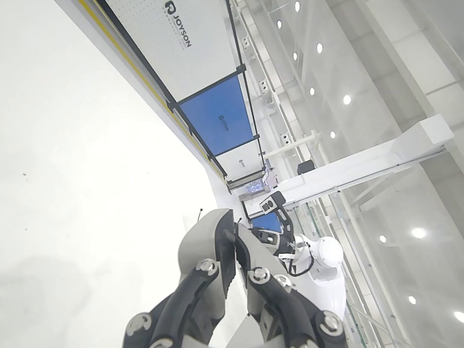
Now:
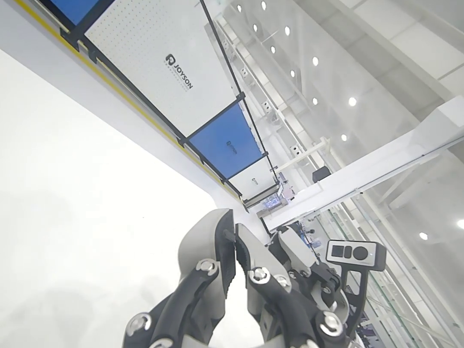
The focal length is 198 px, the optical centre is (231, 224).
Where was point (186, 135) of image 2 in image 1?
[177, 100]
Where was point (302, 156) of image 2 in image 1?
[290, 146]
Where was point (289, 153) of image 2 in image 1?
[278, 140]
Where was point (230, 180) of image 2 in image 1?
[217, 157]
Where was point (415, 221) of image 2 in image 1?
[378, 224]
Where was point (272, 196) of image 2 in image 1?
[256, 181]
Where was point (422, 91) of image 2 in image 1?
[411, 102]
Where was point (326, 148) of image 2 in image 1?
[315, 142]
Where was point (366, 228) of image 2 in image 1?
[336, 225]
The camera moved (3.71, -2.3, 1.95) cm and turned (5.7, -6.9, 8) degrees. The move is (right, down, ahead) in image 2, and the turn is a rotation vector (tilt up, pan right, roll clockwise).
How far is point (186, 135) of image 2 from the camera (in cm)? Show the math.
Same point in image 1: (177, 100)
Lens distortion: small
Corrected for the turn = (177, 100) rotated by (-5.7, 6.9, -8) degrees = (190, 135)
Disparity in x = 190 - 186 = 4 px, too small to triangulate
Depth by eye: about 234.6 cm
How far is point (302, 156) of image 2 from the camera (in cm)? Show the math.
Same point in image 1: (290, 146)
Lens distortion: small
Corrected for the turn = (290, 146) rotated by (-5.7, 6.9, -8) degrees = (304, 156)
Disparity in x = 304 - 302 = 2 px, too small to triangulate
Depth by eye: about 450.0 cm
